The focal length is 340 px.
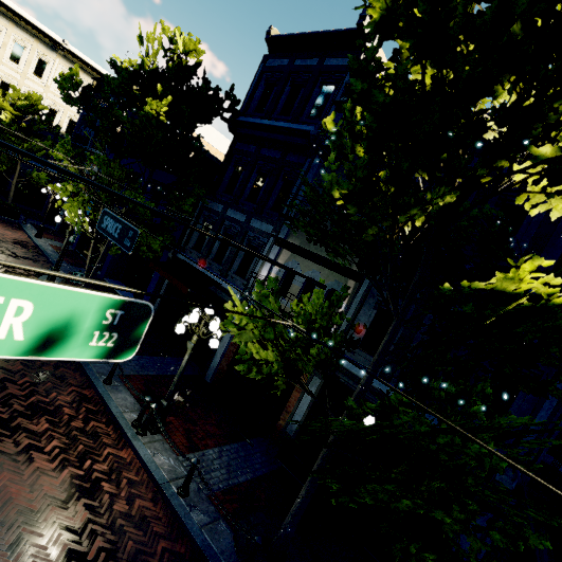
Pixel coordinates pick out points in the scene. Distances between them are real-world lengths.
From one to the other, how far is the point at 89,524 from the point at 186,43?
13.5m

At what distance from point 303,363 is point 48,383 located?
7472 millimetres

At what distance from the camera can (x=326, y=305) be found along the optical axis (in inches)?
318

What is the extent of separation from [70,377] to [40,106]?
20.3m

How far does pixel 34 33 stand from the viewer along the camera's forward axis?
26.2 metres

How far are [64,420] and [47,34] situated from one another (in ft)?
105

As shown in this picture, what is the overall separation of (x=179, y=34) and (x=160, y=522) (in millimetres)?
13666

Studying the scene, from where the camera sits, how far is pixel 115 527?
5.93 m

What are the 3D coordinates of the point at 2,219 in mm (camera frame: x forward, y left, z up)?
(21842, 18373, 4003)

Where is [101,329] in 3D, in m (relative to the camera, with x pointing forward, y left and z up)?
(2.17, 1.18, -0.32)

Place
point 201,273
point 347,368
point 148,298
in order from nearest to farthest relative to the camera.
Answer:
point 347,368 → point 201,273 → point 148,298

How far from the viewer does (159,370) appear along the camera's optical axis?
1197 centimetres

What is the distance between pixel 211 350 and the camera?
13713mm

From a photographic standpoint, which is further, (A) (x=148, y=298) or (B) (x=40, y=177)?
(B) (x=40, y=177)

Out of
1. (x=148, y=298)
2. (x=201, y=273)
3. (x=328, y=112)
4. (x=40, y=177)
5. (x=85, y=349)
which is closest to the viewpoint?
(x=85, y=349)

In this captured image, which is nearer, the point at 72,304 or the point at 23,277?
the point at 23,277

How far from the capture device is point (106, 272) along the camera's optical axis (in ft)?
63.4

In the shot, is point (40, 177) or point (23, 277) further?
point (40, 177)

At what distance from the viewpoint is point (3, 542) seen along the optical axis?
4887 mm

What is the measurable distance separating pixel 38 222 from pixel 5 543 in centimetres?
2606

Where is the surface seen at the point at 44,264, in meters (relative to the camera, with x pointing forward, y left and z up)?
(17.55, 12.53, 0.86)

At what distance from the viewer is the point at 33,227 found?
23.2 meters

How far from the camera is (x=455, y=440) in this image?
13.0ft
